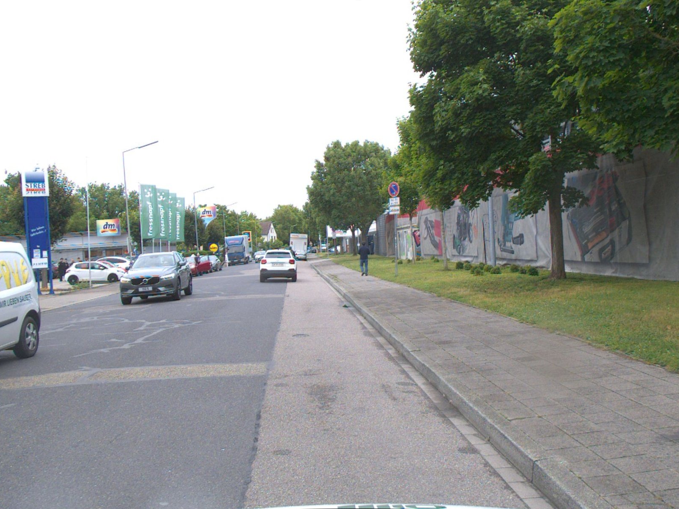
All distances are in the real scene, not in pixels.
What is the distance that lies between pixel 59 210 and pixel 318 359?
1362 inches

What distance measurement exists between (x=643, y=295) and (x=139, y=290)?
15.8 m

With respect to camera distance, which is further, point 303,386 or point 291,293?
point 291,293

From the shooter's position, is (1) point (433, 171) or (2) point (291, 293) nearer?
(1) point (433, 171)

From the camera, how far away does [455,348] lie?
30.7 feet

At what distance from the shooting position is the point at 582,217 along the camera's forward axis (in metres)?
21.0

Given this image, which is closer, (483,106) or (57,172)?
(483,106)

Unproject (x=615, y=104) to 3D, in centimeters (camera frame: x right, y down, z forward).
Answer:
(365, -189, 896)

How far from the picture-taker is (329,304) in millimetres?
19493

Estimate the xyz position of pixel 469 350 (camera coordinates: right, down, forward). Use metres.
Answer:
(1.73, 1.22, 9.07)

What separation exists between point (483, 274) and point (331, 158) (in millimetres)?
40508

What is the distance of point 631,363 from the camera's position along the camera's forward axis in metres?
7.26

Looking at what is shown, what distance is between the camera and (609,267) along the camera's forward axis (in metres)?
19.7

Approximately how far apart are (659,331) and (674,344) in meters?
0.94

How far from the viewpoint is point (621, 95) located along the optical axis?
29.0 feet

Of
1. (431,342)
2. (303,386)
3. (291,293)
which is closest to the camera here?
(303,386)

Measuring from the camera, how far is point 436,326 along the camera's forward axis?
38.4ft

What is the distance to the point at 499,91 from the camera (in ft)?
51.6

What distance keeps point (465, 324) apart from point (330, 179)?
162 ft

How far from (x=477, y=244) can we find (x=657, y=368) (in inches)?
1062

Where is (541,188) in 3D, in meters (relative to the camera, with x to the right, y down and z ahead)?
(4.59, -1.44, 15.46)

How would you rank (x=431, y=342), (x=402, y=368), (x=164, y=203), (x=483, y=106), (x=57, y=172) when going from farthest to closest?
(x=164, y=203)
(x=57, y=172)
(x=483, y=106)
(x=431, y=342)
(x=402, y=368)

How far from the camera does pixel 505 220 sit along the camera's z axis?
28.8 metres
